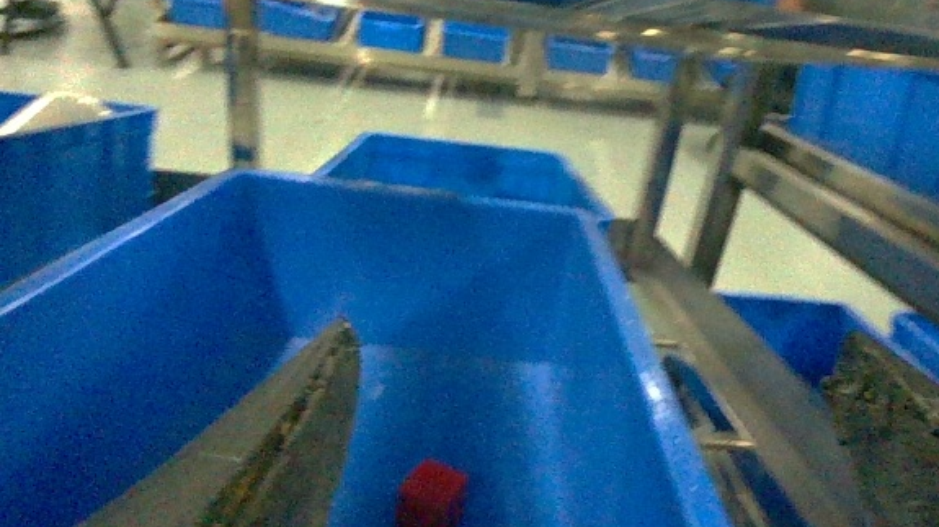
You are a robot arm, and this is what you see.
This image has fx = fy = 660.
In the wrist view, how should the gripper be shifted to sit in line with the red magnetic block at (430, 509)? In cm, please. No need to be exact. Use signs: + is left and down.
(8, 32)

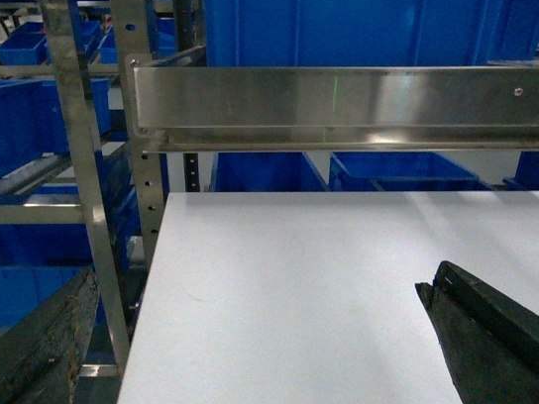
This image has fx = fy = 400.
In the wrist view, how should the gripper be shifted to sit in line with the blue crate at (286, 5)? In cm, please. No need to be exact. Positive means left and down.
(-5, -3)

